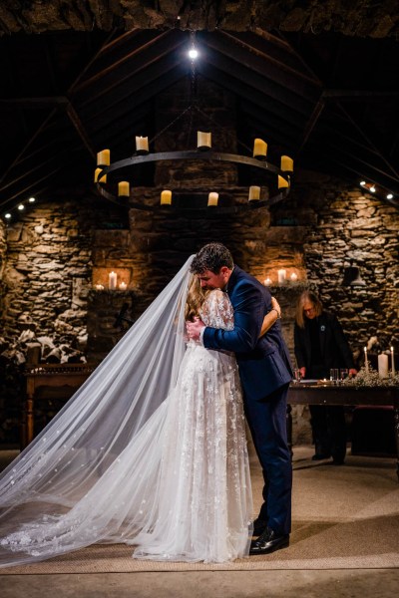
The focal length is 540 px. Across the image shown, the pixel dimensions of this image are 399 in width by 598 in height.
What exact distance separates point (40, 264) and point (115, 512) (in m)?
6.85

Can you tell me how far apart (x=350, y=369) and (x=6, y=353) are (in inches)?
210

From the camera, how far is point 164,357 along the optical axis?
10.4 ft

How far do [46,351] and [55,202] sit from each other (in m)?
2.64

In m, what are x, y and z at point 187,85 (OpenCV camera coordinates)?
(-0.20, -3.46, 8.79)

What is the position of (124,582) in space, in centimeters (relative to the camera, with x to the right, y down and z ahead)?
(-31, 117, 223)

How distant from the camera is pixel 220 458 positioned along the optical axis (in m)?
2.72

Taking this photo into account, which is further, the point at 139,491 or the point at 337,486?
the point at 337,486

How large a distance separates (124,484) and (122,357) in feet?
2.33

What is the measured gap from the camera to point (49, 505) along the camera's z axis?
123 inches

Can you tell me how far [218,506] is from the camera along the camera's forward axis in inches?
103

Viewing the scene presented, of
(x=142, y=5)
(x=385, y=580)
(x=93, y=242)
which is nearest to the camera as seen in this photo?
(x=385, y=580)

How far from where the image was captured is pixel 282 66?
23.1ft

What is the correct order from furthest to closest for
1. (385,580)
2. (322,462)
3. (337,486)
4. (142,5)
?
1. (322,462)
2. (337,486)
3. (142,5)
4. (385,580)

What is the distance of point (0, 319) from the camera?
28.6 feet

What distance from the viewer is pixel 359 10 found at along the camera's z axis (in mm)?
2727

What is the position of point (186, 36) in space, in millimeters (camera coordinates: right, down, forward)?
(-187, -3653, 7551)

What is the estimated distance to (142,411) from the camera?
10.1 ft

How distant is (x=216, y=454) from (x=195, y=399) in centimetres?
30

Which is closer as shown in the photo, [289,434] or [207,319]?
[207,319]

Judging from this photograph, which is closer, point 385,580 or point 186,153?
point 385,580

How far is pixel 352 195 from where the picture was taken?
30.6ft

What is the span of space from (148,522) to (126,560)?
33 centimetres
